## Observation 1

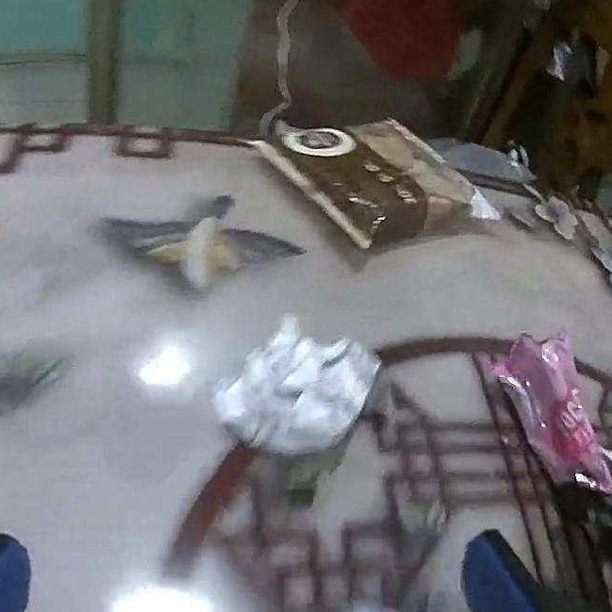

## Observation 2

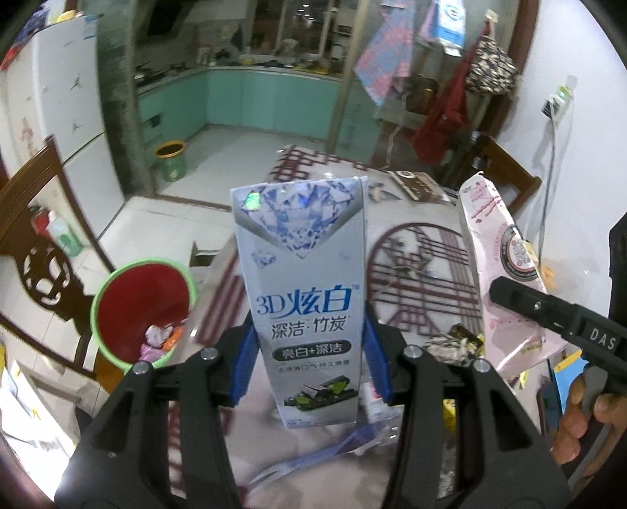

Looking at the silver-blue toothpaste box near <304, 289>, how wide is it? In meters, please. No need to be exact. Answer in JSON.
{"estimate_m": 0.05}
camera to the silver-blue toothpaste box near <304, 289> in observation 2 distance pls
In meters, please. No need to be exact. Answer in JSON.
{"estimate_m": 0.09}
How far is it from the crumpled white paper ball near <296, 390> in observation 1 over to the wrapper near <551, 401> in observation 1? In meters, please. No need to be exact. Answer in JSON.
{"estimate_m": 0.15}
